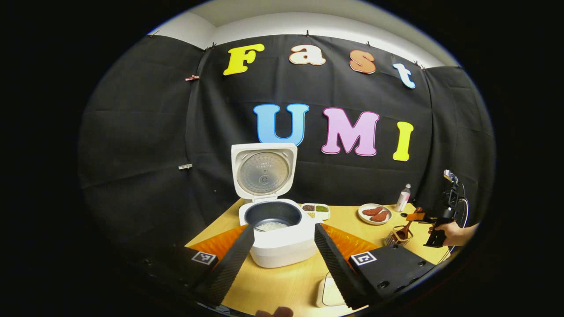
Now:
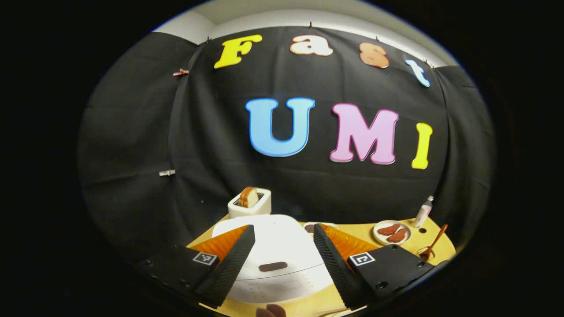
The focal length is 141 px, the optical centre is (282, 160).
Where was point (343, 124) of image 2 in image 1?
[331, 124]
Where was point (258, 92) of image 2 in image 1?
[263, 98]
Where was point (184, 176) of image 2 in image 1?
[200, 169]
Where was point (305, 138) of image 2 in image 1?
[301, 136]
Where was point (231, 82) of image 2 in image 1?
[239, 88]
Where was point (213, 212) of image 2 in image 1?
[224, 200]
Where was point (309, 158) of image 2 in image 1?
[304, 151]
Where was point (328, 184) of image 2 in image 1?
[320, 172]
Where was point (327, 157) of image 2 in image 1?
[319, 150]
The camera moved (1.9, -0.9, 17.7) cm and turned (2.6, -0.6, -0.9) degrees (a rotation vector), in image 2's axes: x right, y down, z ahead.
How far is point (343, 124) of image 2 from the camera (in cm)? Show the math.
Same point in image 1: (331, 124)
Lens distortion: too large to triangulate
Depth by eye ~ 57.9 cm
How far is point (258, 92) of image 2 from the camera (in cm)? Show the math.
Same point in image 1: (263, 98)
Lens distortion: too large to triangulate
Depth by eye ~ 61.9 cm
